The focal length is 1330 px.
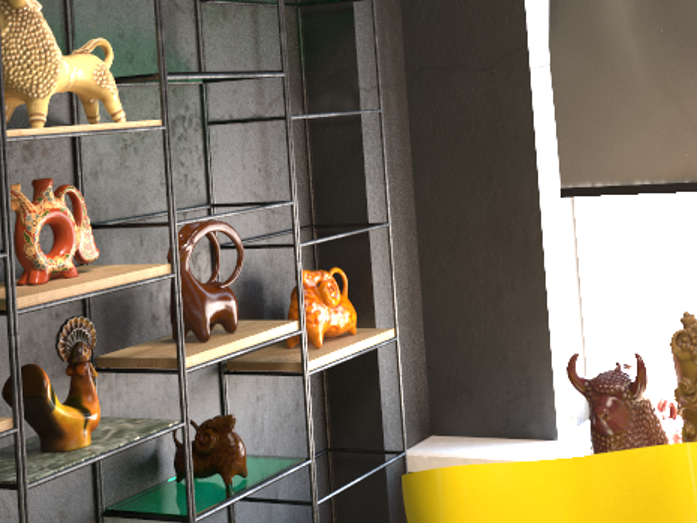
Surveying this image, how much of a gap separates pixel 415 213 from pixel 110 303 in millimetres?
1249

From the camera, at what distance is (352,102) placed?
401 cm

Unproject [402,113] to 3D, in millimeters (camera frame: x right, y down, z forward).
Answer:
(169, -469, 4221)

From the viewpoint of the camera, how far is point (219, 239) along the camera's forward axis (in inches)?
146

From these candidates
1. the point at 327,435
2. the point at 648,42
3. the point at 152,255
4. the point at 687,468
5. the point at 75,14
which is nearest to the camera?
the point at 687,468

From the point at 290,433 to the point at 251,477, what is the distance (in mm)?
543

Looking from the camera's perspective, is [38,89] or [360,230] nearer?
[38,89]

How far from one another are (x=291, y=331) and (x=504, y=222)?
0.91m

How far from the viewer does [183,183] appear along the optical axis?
3577 mm

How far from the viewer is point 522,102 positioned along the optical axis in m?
4.04

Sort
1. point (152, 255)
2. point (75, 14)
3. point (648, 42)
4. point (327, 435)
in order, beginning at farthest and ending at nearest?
point (327, 435), point (648, 42), point (152, 255), point (75, 14)

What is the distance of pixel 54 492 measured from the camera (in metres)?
3.20

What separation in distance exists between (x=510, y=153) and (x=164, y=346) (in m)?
1.30

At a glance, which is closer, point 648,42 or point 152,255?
point 152,255

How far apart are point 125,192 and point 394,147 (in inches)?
42.0

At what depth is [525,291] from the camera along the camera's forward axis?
162 inches

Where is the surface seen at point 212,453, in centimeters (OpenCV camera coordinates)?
(-33, 46, 342)

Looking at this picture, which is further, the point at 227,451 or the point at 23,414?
the point at 227,451

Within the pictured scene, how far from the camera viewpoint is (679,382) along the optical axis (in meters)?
3.22

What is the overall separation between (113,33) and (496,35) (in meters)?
1.27

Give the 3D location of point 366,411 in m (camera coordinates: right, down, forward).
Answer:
(0.06, 0.44, 4.13)

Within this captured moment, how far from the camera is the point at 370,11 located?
4.05 meters

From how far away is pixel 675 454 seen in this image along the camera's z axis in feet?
8.88
